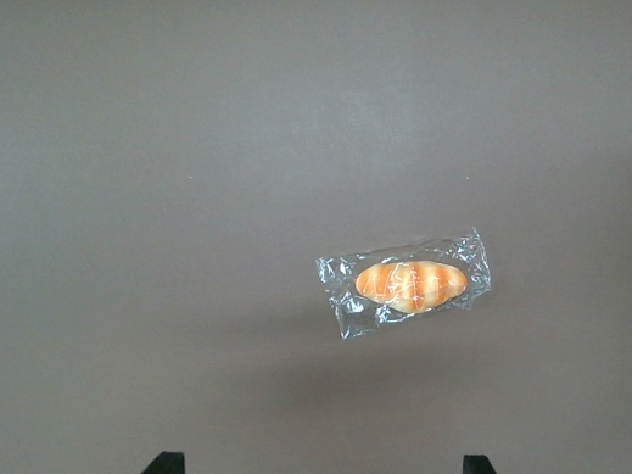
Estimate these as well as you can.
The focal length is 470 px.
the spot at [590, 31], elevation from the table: 0.0 centimeters
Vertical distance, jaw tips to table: 43.0 centimeters
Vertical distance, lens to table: 58.2 centimeters
